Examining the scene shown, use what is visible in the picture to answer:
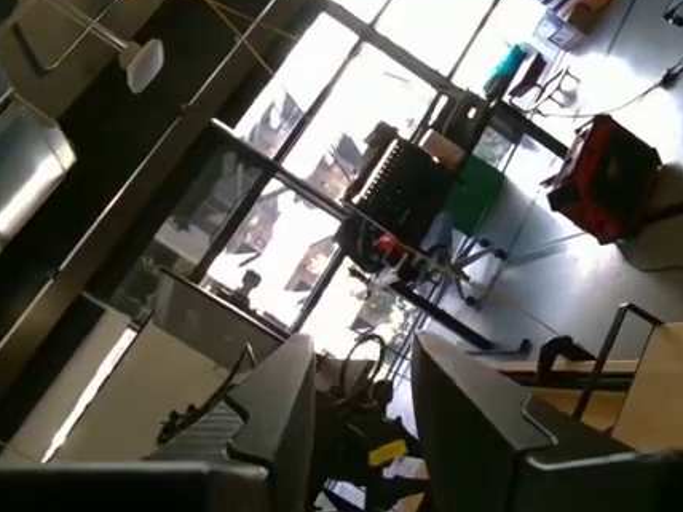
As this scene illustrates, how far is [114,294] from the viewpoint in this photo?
3381 mm

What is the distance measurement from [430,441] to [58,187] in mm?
3801

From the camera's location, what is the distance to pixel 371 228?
2818 mm

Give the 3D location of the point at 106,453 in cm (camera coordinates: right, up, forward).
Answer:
(-139.6, -117.4, 297.5)

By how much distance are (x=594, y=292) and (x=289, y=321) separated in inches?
75.52

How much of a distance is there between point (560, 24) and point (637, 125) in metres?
2.326

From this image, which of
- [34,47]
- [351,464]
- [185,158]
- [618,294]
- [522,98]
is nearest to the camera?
[351,464]

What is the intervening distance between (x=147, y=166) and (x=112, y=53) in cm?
85.5

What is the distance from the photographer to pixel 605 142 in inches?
98.93

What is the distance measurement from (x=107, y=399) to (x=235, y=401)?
339.5 cm

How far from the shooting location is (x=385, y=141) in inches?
102.52

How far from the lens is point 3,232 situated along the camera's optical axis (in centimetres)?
291.9

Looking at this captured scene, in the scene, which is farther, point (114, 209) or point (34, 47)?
point (114, 209)

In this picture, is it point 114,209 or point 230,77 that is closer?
point 114,209

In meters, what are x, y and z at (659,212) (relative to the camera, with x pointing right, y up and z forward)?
(1.423, 0.192, 2.394)

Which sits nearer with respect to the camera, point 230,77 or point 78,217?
point 78,217

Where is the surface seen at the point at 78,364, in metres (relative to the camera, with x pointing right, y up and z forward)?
(-1.679, -0.694, 3.213)

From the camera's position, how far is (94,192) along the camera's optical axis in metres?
3.392

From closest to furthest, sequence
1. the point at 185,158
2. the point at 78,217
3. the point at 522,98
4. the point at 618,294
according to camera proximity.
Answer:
the point at 618,294 < the point at 78,217 < the point at 185,158 < the point at 522,98

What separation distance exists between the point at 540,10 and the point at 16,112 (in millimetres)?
4424

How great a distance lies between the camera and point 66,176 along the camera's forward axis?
334.6cm

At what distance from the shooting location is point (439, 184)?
2.670m

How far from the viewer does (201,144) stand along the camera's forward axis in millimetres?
3725
